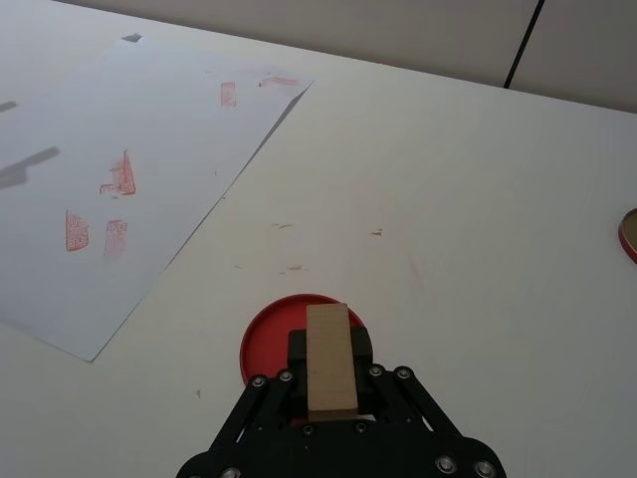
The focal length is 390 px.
At which pixel can you see a stamp, and how far away, in cm? column 328, row 344, 15.2 cm
How far does the surface at column 159, row 370 lie from the point of view of this shot? [cm] Digits only. 19.2
